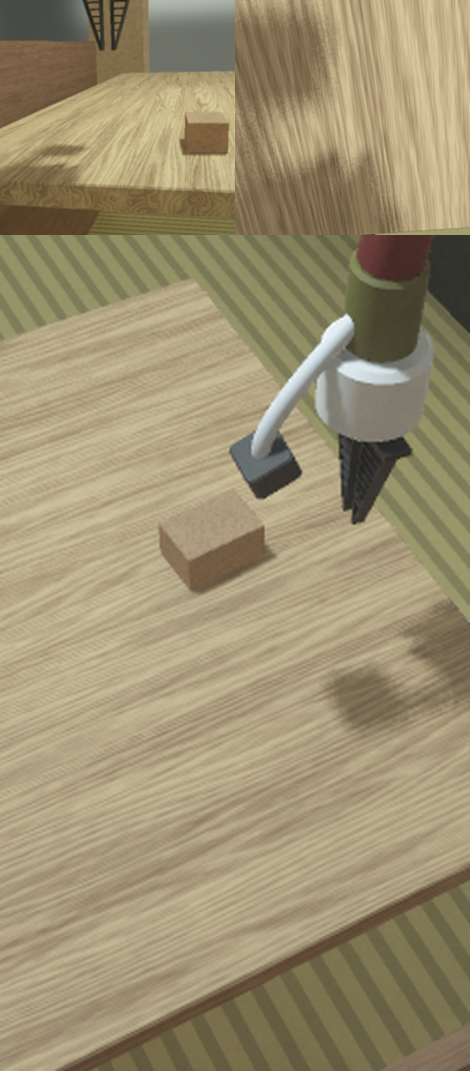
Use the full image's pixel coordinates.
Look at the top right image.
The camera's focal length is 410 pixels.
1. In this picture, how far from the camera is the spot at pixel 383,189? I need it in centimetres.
Roughly 25.4 centimetres from the viewpoint.
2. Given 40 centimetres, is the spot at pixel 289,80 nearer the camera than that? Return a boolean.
true
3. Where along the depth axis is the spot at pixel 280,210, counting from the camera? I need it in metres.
Looks like 0.270 metres.
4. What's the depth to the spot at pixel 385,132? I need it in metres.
0.240 metres from the camera.
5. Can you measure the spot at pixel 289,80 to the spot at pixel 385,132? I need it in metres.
About 0.062 metres.
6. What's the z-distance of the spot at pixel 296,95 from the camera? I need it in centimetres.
Roughly 23.8 centimetres from the viewpoint.
